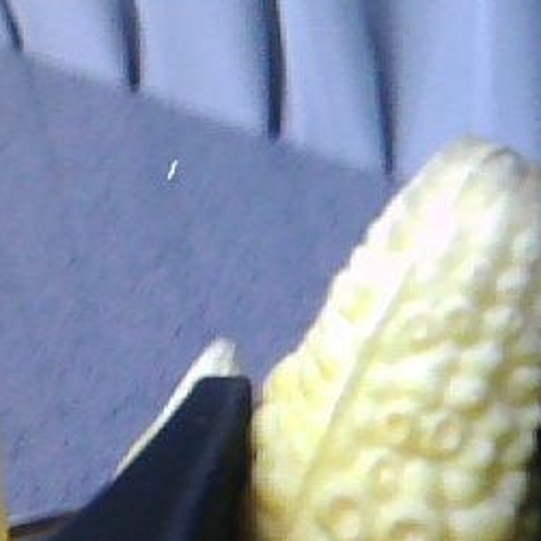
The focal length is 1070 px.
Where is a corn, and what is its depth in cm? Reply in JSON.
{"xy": [395, 520], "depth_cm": 8.7}
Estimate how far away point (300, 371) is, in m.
0.102
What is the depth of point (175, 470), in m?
0.090
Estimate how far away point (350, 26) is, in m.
0.625
